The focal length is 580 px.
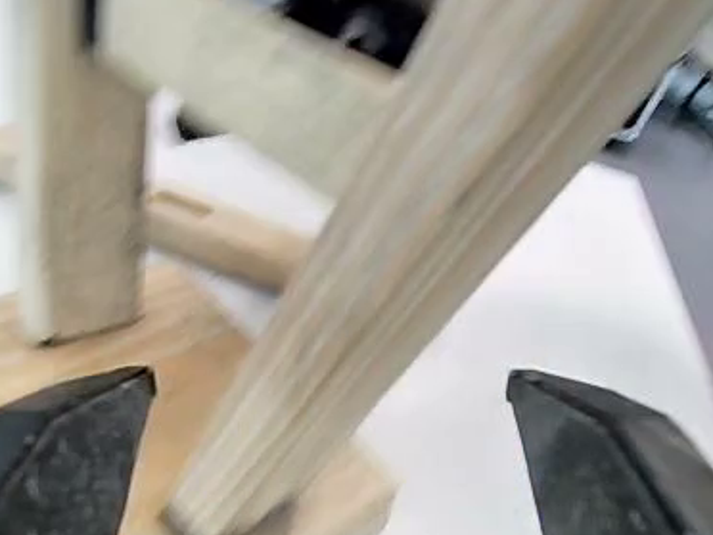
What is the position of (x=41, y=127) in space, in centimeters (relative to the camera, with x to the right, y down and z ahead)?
(-8.3, -3.7, 15.3)

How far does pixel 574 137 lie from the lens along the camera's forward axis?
8.7cm

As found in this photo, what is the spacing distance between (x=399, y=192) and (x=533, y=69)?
0.94 inches

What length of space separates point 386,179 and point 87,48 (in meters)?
0.103

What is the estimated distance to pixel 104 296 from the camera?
194 mm

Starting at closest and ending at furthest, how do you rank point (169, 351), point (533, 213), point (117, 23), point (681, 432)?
point (681, 432), point (533, 213), point (117, 23), point (169, 351)

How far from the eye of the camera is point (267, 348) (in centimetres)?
11.1

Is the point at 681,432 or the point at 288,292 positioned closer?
the point at 681,432

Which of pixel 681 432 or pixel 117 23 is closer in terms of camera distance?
pixel 681 432

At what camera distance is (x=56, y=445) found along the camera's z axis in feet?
0.210

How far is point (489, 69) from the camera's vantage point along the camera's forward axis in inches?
3.18

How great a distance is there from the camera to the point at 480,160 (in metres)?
0.084

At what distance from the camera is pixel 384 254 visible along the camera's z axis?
93 millimetres

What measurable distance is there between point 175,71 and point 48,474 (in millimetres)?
101

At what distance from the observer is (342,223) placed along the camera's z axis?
0.096 metres

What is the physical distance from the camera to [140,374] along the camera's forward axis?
0.089m

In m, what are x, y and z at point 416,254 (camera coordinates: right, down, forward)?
(0.009, -0.002, 0.091)

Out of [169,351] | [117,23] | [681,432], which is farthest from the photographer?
[169,351]

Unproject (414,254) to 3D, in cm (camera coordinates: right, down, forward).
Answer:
(0.9, -0.2, 9.1)

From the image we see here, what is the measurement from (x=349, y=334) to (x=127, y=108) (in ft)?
0.355

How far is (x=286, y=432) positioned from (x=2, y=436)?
2.37 inches

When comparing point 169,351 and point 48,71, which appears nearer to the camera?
point 48,71
